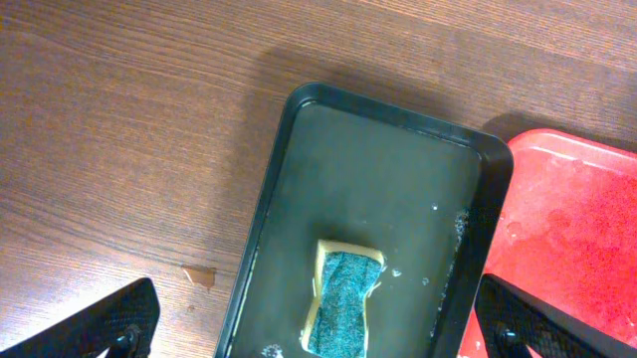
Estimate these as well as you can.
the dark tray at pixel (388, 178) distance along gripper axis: 19.1 centimetres
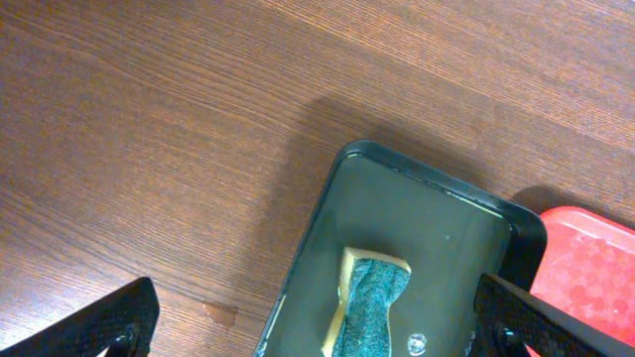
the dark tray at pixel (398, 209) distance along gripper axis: 18.1 centimetres
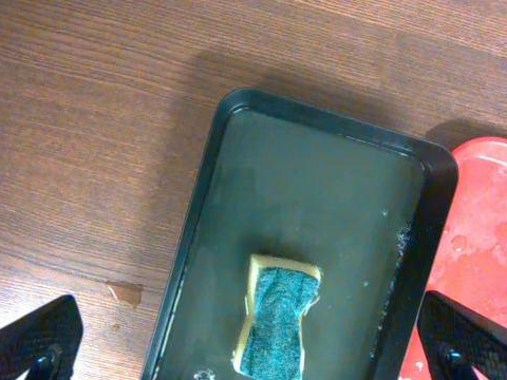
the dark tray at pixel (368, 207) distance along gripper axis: 18.6 centimetres
